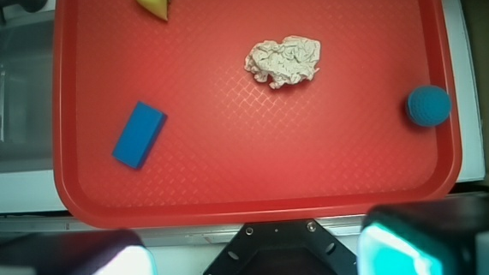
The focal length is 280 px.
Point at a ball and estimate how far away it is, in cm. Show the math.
Pixel: (428, 104)
Opposite edges: (406, 106), (451, 106)
Apparent size = 451 - 406 = 45 px
True size ≈ 4.1 cm
Depth = focal length × true size / apparent size = 280 × 4.1 / 45 = 25.5 cm
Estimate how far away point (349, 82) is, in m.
0.286
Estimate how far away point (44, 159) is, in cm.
28.3
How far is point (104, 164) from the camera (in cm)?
27.7
